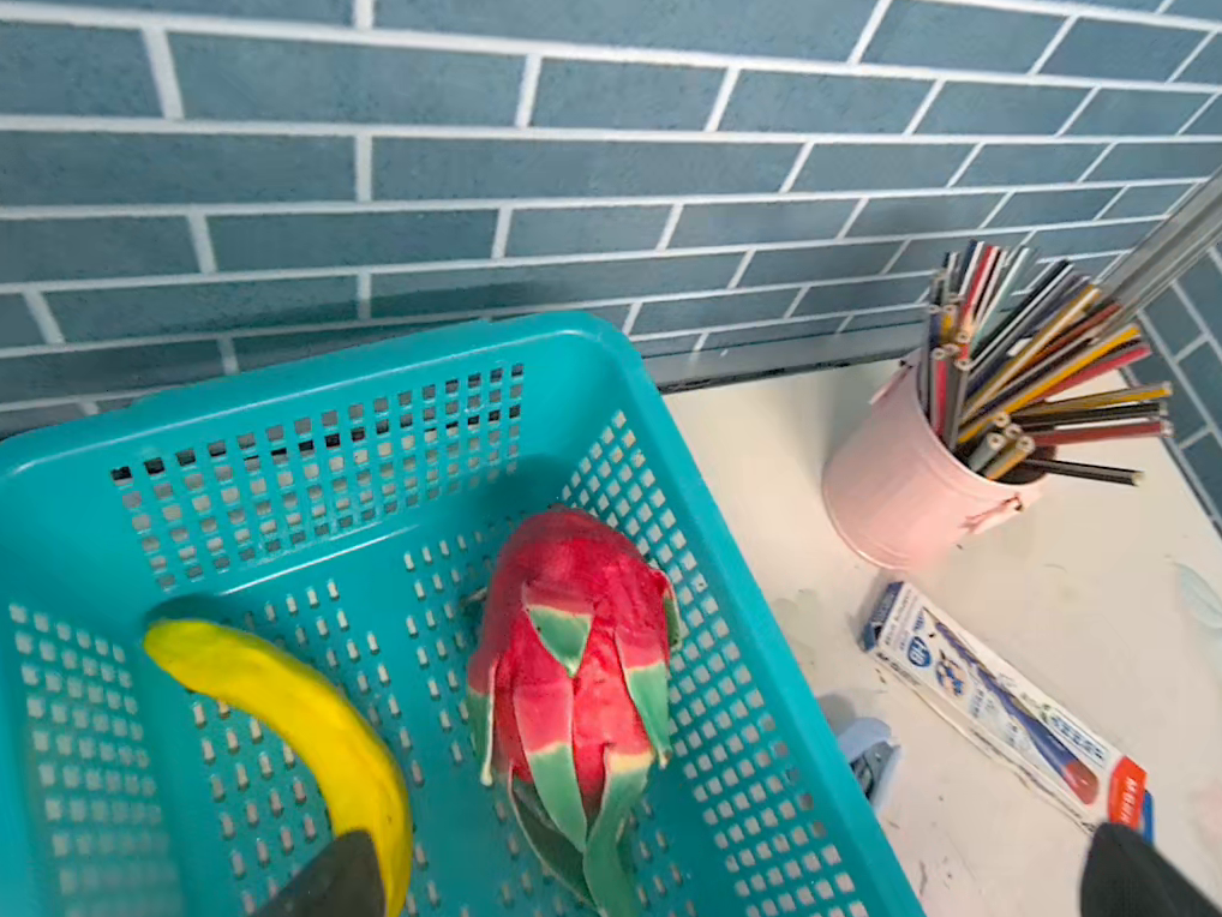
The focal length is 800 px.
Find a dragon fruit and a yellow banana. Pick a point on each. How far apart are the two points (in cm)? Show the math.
Dragon fruit: at (568, 670), depth ~ 31.1 cm
Yellow banana: at (216, 659), depth ~ 33.7 cm
Gap across the image ~ 15.2 cm
Depth gap = 33.7 - 31.1 = 2.6 cm
Distance = sqrt(gap across the image**2 + depth gap**2) = sqrt(15.2**2 + 2.6**2) = 15.4 cm
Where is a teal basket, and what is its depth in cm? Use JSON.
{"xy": [304, 499], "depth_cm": 36.7}
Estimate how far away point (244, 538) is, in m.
0.362
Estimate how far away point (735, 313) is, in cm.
54.6
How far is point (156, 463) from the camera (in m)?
0.313
